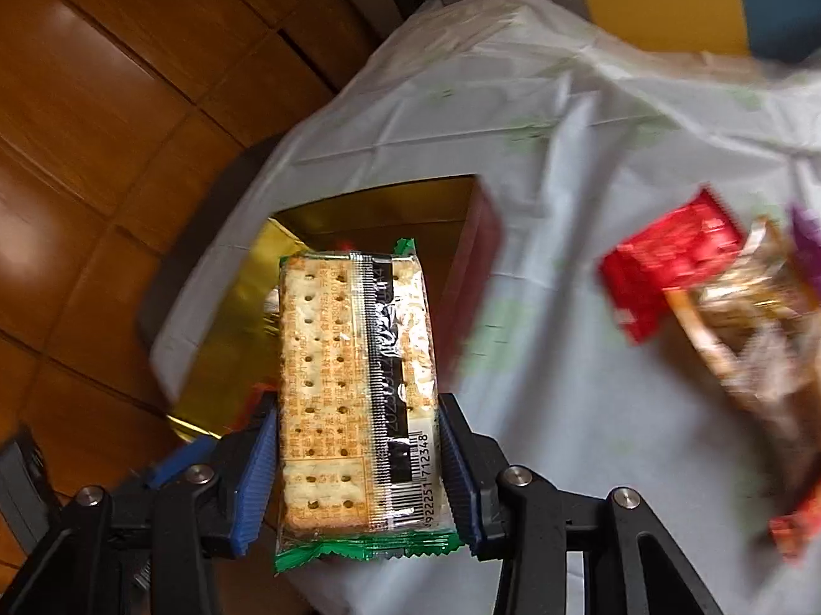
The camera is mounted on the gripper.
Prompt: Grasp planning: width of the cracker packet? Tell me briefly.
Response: Around 44 millimetres, I'd say.

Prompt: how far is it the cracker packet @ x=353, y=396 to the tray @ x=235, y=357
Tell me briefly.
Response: Around 343 millimetres.

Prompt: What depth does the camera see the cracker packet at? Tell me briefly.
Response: Somewhere near 104 millimetres.

